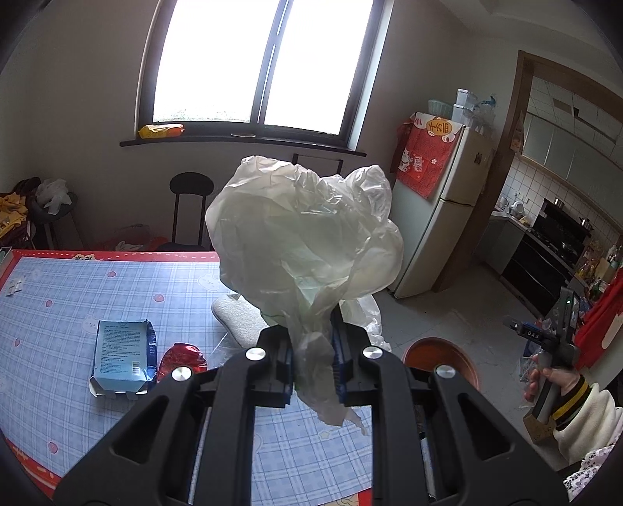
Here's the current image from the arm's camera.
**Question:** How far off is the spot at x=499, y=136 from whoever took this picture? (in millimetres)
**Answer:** About 1237 mm.

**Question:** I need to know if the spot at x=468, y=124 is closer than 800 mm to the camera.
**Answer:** No

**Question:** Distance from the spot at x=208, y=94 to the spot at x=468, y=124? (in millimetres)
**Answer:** approx 1599 mm

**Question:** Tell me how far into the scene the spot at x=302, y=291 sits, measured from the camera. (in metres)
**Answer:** Roughly 0.096 m.

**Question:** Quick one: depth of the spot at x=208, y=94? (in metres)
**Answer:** Somewhere near 1.087 m.

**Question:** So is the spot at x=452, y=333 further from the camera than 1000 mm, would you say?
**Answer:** Yes

